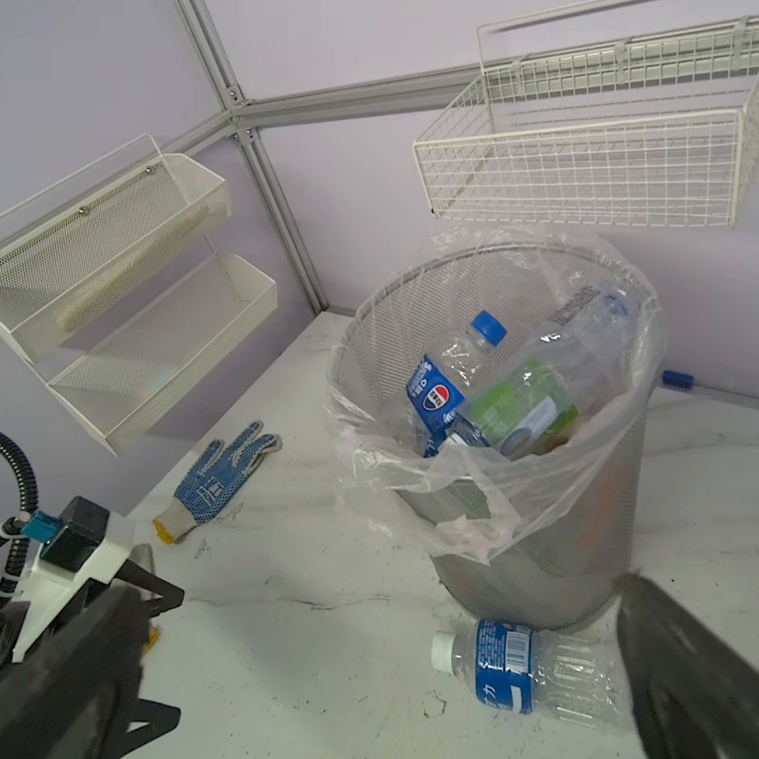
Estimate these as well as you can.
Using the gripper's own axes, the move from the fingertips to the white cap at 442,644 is 6.8 cm to the right, 37.0 cm down and 22.3 cm forward.
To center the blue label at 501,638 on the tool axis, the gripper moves 11.6 cm to the right and 34.1 cm down.
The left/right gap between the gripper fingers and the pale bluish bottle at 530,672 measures 13.5 cm to the right.
